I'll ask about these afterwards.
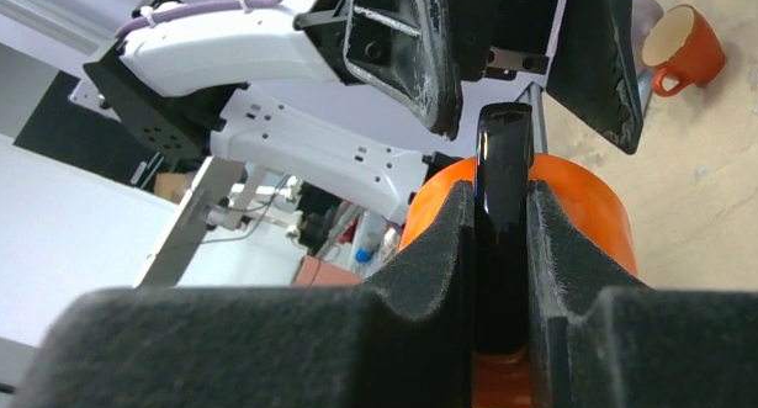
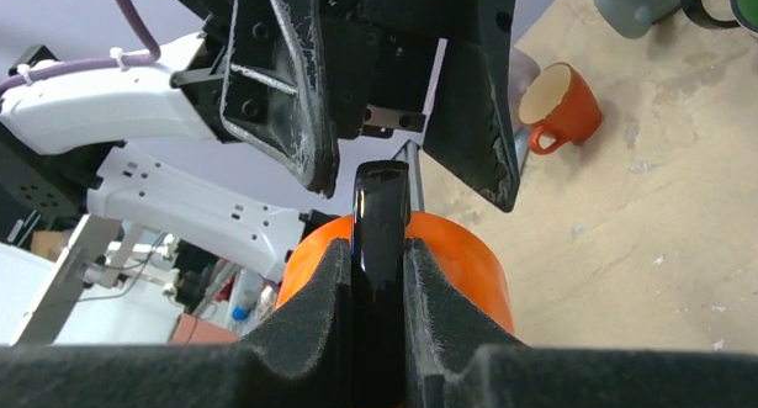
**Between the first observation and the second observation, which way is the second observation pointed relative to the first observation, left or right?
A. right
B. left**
A

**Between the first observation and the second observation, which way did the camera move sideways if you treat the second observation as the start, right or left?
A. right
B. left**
B

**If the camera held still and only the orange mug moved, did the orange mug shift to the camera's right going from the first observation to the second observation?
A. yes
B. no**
B

